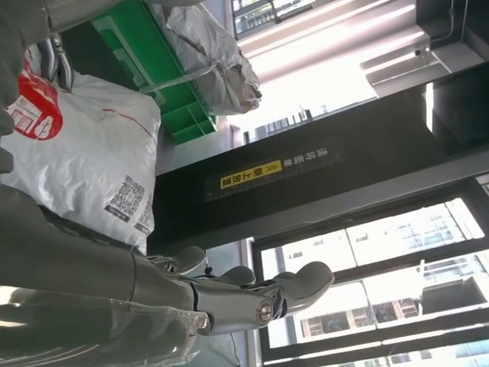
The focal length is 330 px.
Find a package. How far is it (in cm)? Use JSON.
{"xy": [204, 44], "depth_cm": 54.1}
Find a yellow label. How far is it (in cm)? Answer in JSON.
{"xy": [270, 168], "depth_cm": 46.5}
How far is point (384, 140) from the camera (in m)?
0.416
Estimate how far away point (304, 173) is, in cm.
43.6
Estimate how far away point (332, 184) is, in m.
0.407
